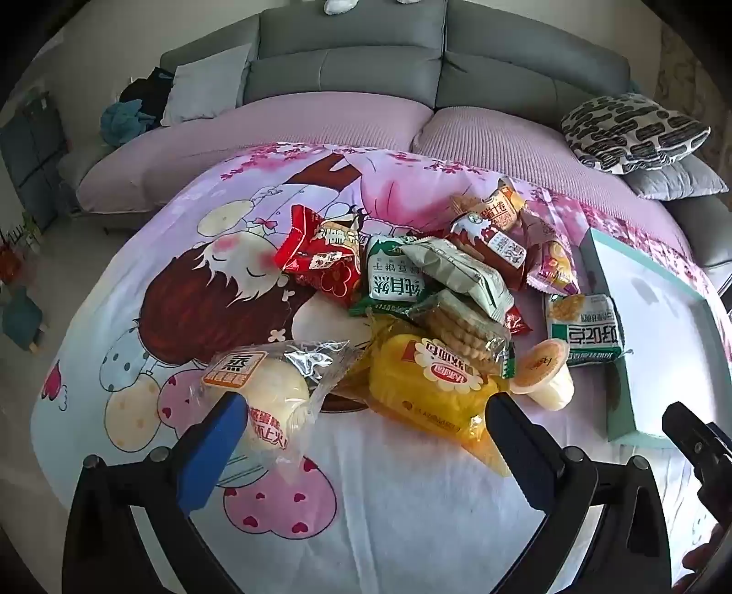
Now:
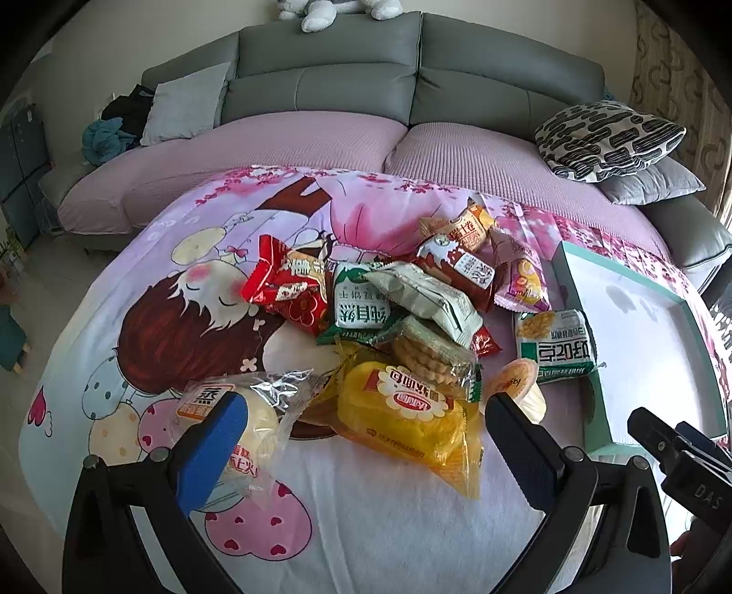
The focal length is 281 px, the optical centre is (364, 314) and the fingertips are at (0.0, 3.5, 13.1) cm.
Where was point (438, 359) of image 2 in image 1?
[473, 333]
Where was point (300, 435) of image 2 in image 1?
[330, 408]
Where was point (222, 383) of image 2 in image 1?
[253, 350]
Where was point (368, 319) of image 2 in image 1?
[402, 291]
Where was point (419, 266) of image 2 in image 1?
[452, 242]
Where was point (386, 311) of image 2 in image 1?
[421, 284]
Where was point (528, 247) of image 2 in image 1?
[558, 231]
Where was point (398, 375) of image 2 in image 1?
[434, 348]
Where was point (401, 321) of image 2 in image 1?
[436, 295]
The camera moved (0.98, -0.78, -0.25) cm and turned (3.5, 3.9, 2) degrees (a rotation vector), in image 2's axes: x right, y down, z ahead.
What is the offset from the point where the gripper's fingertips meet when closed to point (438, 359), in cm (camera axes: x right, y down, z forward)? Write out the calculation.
Same point in image 1: (473, 333)
Lens distortion: too large to triangulate
Estimated depth ≈ 15.2 cm
Right of the camera = (x − centre x) × depth ÷ focal length = (438 − 364) × 15.2 ÷ 281 = 4.0 cm
Down from the camera = (y − centre y) × depth ÷ focal length = (359 − 314) × 15.2 ÷ 281 = 2.4 cm
Offset = (right, down, depth) − fingertips = (4.0, 2.4, 15.2) − (0.0, 3.5, 13.1) = (4.0, -1.1, 2.1) cm
Would the fingertips close on that exact spot? no
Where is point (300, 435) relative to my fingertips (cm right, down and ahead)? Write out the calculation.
Same point in image 1: (330, 408)
Lens distortion: too large to triangulate
Estimated depth ≈ 15.9 cm
Right of the camera ≈ -4.0 cm
Down from the camera ≈ 7.5 cm
Offset = (right, down, depth) − fingertips = (-4.0, 7.5, 15.9) − (0.0, 3.5, 13.1) = (-4.0, 4.0, 2.8) cm
Would the fingertips close on that exact spot? no
